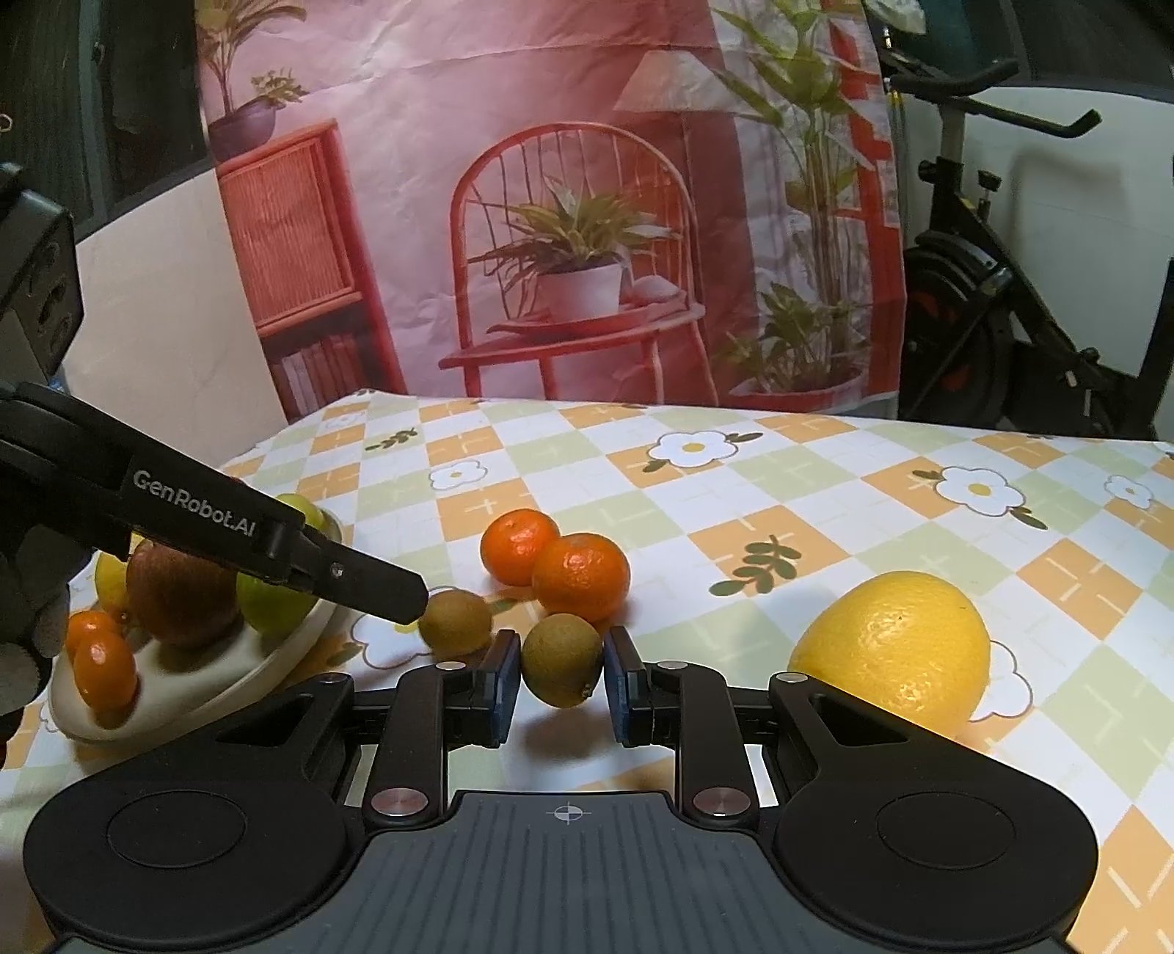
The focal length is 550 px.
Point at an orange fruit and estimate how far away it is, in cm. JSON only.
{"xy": [580, 571], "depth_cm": 20.4}
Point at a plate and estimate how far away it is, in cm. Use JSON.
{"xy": [185, 690], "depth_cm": 20.4}
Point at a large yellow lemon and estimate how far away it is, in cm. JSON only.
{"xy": [907, 643], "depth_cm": 11.2}
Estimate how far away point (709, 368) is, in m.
0.951
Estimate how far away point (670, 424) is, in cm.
38.1
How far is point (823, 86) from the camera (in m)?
0.716
